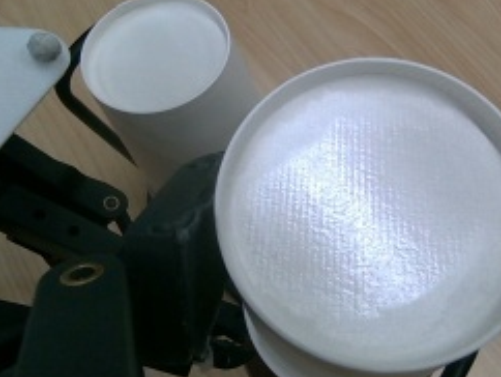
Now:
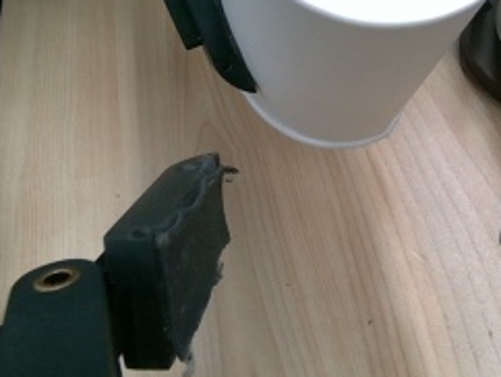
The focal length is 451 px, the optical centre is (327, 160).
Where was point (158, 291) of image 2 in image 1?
on the gripper
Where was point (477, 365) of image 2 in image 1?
out of view
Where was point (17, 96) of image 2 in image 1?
out of view
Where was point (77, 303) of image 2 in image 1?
on the gripper
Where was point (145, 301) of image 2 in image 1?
on the gripper
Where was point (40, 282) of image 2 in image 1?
on the gripper
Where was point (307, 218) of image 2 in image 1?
out of view
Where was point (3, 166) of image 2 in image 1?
out of view
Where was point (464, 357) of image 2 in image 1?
out of view
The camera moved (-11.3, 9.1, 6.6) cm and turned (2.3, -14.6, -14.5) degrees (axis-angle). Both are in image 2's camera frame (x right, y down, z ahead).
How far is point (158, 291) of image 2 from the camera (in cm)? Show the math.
Same point in image 1: it moves with the camera, so can't triangulate
Depth ≈ 6.7 cm
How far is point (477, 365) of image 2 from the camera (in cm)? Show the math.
Same point in image 1: out of view, so can't triangulate
Depth ≈ 16.9 cm
